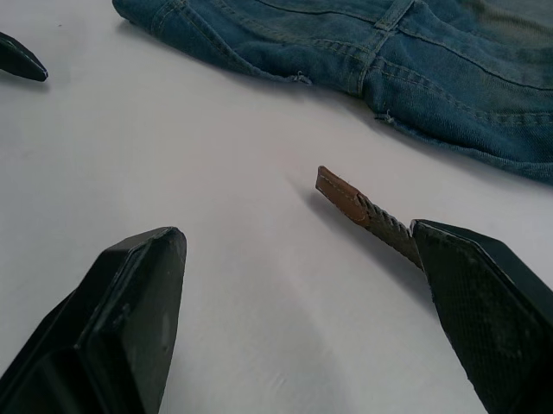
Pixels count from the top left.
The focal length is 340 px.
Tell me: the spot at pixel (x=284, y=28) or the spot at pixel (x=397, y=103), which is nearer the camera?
spot at pixel (x=397, y=103)
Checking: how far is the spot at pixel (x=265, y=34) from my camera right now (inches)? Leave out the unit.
11.4
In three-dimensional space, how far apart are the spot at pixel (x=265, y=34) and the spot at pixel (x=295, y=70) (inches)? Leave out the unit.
1.9
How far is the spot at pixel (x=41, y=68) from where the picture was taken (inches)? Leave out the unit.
10.1
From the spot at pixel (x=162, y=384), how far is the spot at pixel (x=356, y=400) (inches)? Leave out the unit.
4.2
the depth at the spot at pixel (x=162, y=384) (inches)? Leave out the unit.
3.0
